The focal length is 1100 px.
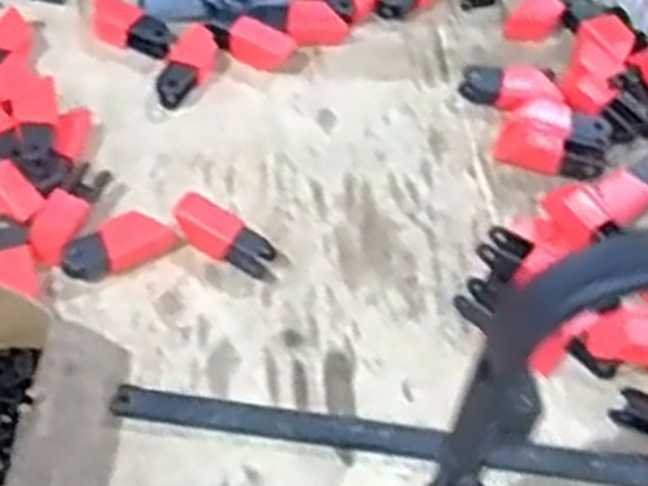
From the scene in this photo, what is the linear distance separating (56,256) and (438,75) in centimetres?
39.6

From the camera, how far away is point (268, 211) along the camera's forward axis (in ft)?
2.933

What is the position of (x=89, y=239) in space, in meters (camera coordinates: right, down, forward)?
(-0.182, -0.003, 0.841)

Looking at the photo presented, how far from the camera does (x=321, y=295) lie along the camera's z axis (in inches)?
33.82

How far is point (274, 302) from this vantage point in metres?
0.847

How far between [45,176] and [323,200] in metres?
0.227

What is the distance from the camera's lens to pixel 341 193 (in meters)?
0.918

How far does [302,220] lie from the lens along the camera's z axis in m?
0.892

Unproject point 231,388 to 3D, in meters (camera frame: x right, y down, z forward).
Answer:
(-0.069, 0.105, 0.811)

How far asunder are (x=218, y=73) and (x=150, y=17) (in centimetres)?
8.0

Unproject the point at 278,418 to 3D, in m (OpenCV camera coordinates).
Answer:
(-0.034, 0.123, 0.796)

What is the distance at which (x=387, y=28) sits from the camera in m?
1.023

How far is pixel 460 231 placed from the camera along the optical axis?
0.923 m

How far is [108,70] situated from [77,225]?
0.196 meters

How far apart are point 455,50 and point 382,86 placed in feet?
0.311

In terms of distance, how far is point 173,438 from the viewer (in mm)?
777

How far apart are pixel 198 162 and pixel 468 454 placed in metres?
0.368

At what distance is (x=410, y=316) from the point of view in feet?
2.853
